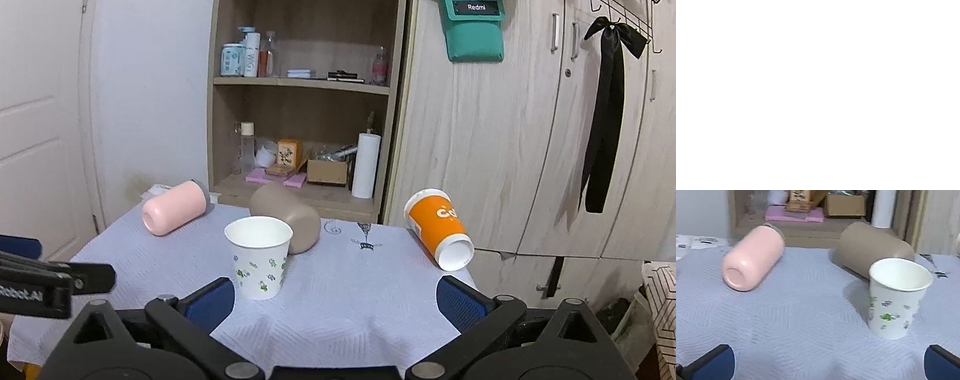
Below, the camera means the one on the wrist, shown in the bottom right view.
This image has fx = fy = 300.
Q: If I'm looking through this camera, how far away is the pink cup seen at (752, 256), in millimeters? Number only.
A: 388
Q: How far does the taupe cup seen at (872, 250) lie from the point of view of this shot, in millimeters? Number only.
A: 417
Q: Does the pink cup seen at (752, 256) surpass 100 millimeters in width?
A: No.
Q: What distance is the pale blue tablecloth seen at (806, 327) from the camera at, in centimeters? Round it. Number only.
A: 35
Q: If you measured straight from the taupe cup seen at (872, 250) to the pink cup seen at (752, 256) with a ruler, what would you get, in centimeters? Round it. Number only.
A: 17
